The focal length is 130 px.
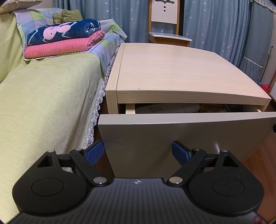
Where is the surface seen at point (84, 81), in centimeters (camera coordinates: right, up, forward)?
(-21.4, 11.0, 45.4)

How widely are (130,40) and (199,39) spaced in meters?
0.939

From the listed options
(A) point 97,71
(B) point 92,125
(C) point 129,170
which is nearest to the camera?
(C) point 129,170

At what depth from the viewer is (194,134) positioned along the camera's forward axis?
0.128 meters

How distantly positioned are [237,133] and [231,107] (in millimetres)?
174

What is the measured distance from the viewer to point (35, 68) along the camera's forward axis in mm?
430

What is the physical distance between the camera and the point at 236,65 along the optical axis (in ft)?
5.070

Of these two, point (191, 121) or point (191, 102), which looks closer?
point (191, 121)

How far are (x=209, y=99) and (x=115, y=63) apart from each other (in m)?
0.209

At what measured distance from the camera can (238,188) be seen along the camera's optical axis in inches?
1.60

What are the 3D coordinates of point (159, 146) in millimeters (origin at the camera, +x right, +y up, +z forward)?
(21, -39, 136)

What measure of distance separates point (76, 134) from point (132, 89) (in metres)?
0.313

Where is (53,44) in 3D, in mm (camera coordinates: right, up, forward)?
(-520, 397, 567)

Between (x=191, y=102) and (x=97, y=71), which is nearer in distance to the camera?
(x=191, y=102)

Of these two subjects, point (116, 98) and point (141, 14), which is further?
point (141, 14)

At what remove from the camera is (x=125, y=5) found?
1.168 metres

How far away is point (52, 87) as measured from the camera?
12.46 inches

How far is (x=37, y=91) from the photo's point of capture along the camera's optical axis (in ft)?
0.954

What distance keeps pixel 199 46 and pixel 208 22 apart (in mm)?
385

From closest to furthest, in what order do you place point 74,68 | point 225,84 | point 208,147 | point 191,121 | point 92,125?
point 191,121 < point 208,147 < point 225,84 < point 74,68 < point 92,125

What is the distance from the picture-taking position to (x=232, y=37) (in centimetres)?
130.2

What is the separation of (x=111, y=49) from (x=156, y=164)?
1028mm

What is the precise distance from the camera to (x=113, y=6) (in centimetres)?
117.1
